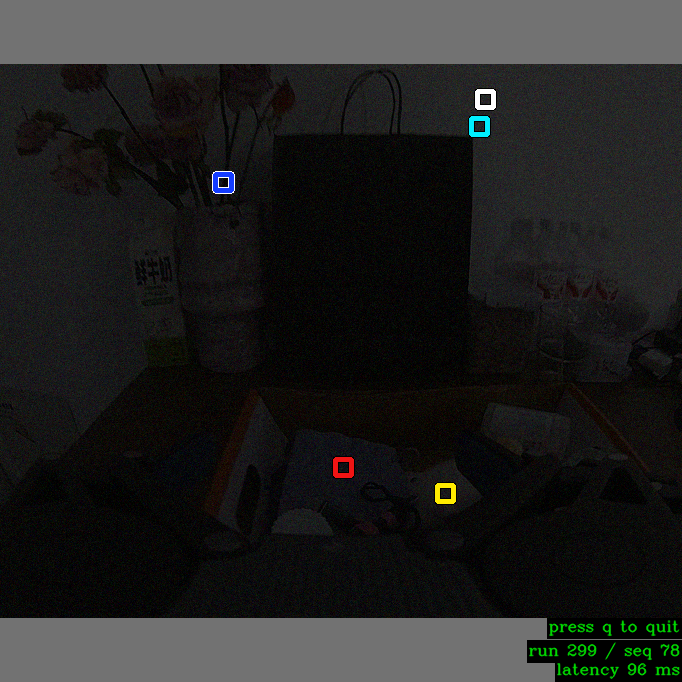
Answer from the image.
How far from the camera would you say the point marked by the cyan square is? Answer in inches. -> 19.0 inches.
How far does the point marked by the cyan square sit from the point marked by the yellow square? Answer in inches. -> 20.1 inches.
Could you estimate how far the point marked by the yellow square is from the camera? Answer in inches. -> 10.0 inches.
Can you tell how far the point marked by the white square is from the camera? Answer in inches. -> 18.2 inches.
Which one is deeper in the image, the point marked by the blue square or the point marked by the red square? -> The point marked by the blue square.
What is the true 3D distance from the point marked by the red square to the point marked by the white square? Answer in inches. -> 21.6 inches.
